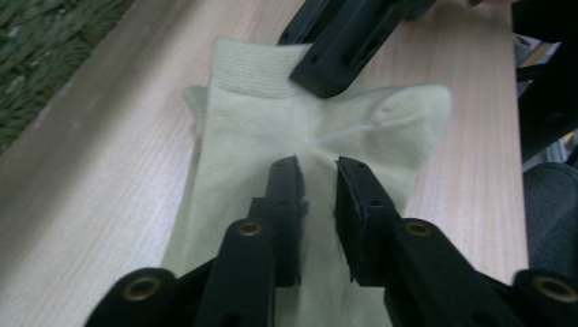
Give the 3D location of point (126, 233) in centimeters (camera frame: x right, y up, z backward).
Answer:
(-5.4, -2.3, -9.8)

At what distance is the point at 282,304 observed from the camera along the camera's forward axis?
3.31 inches

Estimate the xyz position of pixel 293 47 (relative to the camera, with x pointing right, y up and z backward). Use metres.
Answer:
(0.001, 0.038, -0.097)

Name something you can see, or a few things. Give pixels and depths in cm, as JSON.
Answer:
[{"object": "pale yellow-green knitted sock", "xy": [299, 136], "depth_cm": 10.2}]

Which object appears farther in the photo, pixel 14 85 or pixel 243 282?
pixel 14 85

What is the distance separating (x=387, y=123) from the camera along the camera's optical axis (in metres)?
0.10

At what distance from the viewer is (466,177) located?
0.445ft

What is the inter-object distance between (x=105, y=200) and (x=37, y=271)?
0.088 ft

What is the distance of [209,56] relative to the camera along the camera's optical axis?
0.434 feet

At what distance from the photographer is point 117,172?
0.345ft

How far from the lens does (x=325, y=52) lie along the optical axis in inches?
4.03

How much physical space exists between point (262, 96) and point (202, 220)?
0.143ft

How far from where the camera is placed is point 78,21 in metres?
0.11

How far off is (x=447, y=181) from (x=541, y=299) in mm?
88

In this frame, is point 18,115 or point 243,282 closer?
point 243,282

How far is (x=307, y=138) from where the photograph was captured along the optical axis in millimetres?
102

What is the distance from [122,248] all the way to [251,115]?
0.199 ft
